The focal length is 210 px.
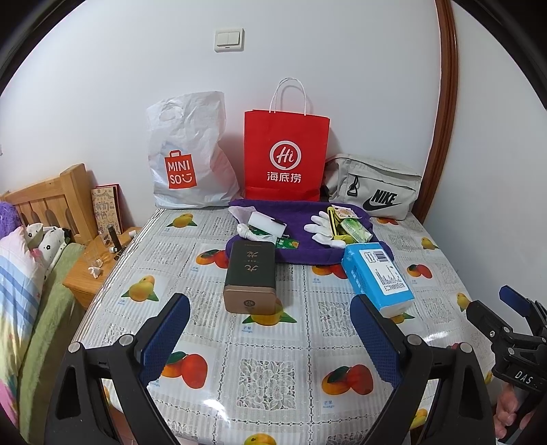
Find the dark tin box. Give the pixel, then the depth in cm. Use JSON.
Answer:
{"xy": [250, 276], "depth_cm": 32.5}

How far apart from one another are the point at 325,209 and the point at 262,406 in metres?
0.520

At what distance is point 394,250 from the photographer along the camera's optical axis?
1.644 feet

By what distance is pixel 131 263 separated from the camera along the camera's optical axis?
0.398 metres

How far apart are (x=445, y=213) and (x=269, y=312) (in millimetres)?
780

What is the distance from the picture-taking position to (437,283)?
1.321 feet

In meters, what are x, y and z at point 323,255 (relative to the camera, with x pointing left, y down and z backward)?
(-0.110, 0.036, -0.423)

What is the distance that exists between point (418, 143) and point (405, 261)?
510mm

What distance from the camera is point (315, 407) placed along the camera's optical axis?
21.2cm

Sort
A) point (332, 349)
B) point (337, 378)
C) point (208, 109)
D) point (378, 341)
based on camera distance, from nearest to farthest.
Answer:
point (378, 341) < point (337, 378) < point (332, 349) < point (208, 109)

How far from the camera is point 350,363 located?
268 mm

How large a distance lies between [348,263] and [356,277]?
0.039 metres

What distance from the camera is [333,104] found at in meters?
0.559

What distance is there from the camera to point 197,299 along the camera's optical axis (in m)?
0.351

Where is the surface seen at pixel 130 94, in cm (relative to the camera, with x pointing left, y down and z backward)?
(49.6, -50.9, -49.1)

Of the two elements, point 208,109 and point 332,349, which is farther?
point 208,109

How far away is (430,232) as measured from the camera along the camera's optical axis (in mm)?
708

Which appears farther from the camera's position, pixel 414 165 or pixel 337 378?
pixel 414 165
